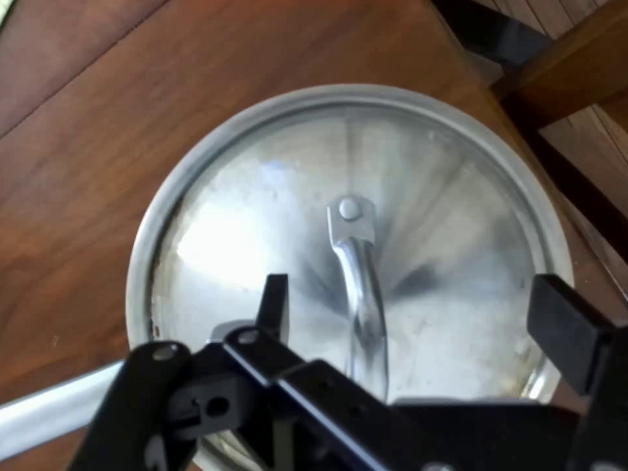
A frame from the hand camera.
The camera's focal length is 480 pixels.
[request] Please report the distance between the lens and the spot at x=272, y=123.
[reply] About 20.0 cm from the camera.
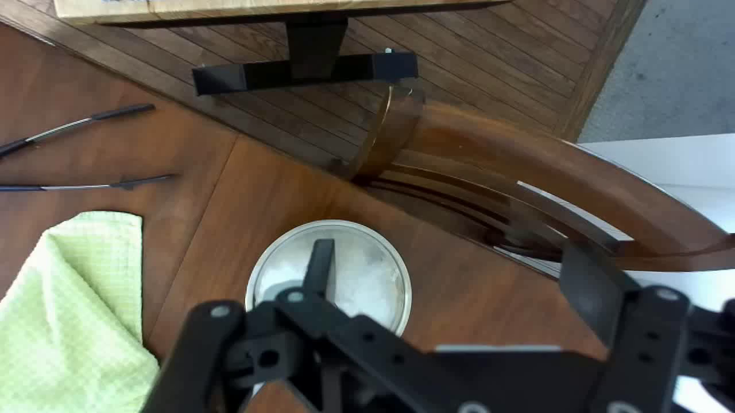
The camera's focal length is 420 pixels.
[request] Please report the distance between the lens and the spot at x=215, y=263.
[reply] About 55.9 cm from the camera.
